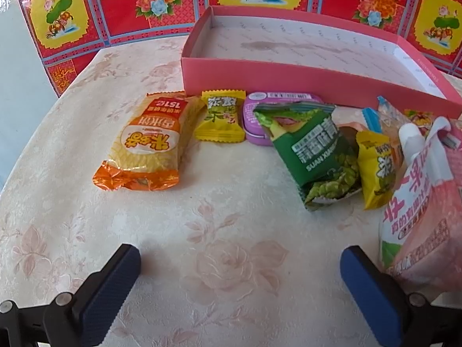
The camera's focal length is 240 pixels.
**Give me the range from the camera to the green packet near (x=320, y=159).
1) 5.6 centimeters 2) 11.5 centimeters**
2)

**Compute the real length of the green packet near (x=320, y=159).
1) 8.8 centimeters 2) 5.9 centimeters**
2)

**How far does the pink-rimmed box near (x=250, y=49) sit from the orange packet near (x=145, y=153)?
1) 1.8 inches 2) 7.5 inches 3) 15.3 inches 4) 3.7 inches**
2)

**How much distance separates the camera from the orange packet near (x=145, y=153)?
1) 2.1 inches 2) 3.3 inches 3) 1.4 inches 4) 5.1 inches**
4)

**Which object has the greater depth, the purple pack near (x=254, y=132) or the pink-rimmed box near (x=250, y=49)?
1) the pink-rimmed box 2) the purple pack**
1)

